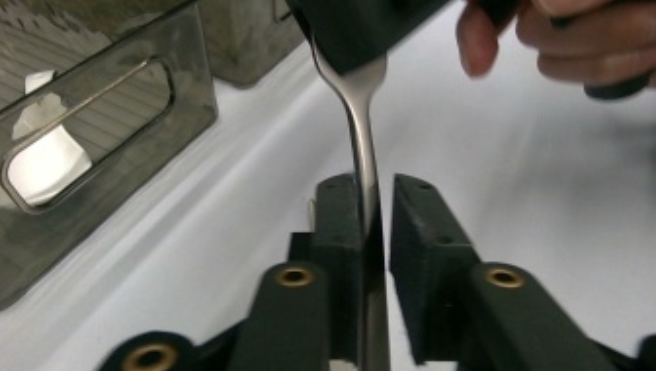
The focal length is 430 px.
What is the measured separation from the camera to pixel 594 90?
184mm

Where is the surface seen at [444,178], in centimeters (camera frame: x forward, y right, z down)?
(23.6, 6.5, -0.4)

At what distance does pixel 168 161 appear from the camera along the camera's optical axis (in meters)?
0.233

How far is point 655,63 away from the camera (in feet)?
0.545

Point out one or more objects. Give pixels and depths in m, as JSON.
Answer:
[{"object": "fork", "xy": [364, 133], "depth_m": 0.108}]

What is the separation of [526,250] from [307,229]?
109mm

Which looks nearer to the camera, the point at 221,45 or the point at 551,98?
the point at 221,45

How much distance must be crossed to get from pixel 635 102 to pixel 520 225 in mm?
157

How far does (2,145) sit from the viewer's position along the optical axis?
14.6 centimetres

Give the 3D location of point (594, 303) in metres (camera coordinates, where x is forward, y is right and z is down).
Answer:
(0.190, 0.122, 0.054)

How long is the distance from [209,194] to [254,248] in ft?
0.137

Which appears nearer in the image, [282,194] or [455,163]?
[282,194]

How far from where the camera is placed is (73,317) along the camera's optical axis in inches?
6.95

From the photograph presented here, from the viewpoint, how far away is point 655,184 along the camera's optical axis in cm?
24.0

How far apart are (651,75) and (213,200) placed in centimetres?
20.7

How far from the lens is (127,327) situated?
0.175 meters

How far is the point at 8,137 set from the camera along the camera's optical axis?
14.7cm

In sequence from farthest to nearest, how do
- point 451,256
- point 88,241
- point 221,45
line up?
point 221,45 → point 88,241 → point 451,256
